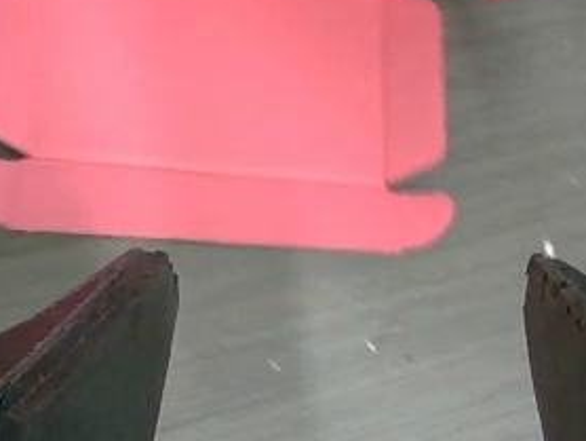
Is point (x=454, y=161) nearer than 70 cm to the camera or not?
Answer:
Yes
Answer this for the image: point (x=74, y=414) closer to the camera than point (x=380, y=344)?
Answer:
Yes
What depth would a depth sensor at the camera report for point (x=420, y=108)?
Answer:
About 30 cm
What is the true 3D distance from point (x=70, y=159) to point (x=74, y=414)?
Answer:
About 18 cm
